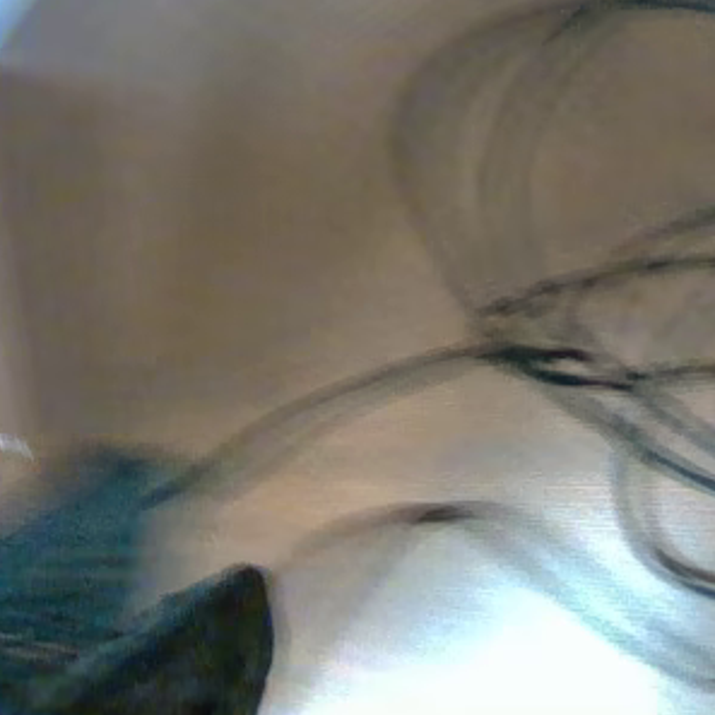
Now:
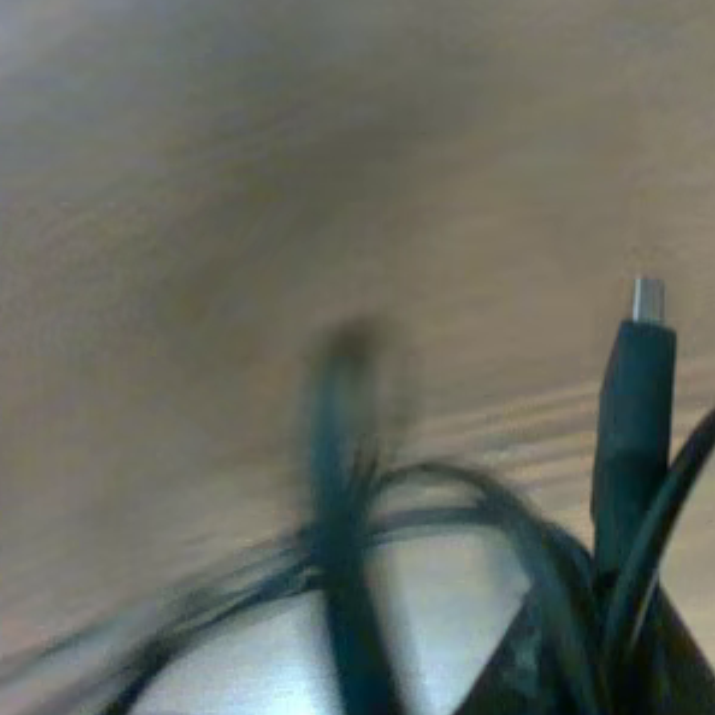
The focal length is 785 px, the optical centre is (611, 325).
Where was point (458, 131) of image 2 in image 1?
out of view
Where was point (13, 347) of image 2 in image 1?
[351, 104]
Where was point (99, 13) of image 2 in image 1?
out of view
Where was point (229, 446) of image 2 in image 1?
[550, 211]
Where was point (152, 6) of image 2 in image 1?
out of view
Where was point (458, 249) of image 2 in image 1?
out of view
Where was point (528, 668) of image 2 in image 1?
on the gripper
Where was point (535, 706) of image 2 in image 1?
on the gripper
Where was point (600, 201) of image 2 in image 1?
out of view
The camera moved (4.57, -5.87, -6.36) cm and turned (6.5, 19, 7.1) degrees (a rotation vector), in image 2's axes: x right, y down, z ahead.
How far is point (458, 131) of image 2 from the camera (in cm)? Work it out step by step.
Same point in image 1: out of view, so can't triangulate
Depth by eye ≈ 32.1 cm
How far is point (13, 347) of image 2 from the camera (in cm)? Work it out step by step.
Same point in image 1: (351, 104)
Lens distortion: too large to triangulate
Depth by eye ≈ 41.4 cm
